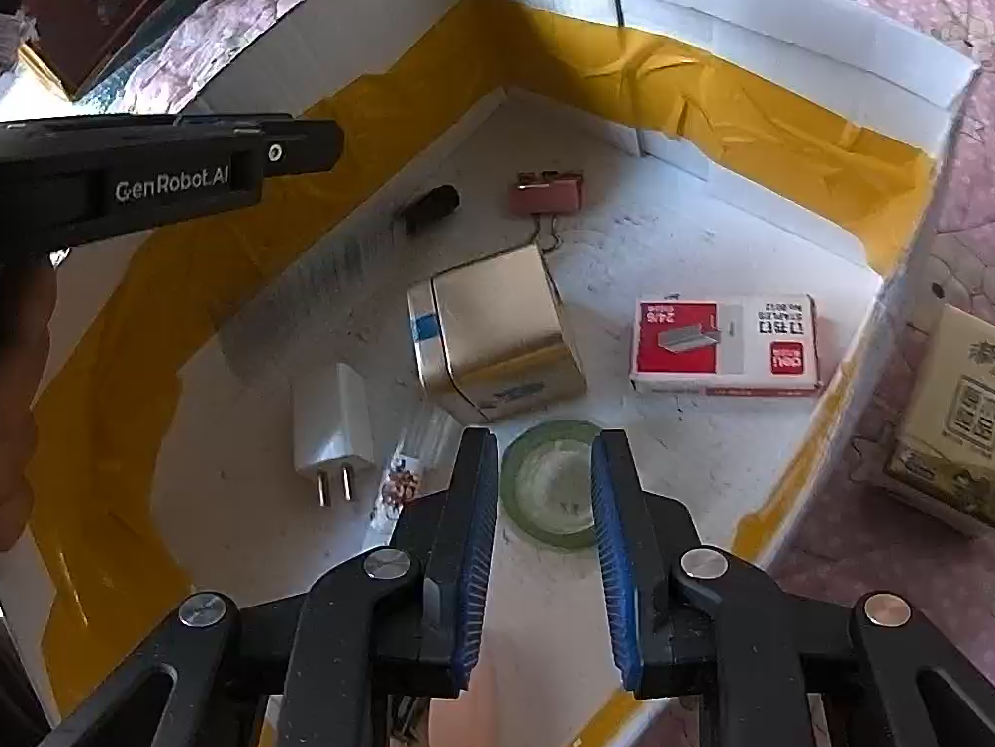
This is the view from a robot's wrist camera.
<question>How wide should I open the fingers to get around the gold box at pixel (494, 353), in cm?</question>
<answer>5.2</answer>
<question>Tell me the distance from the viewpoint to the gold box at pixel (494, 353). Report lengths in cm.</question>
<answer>20.0</answer>
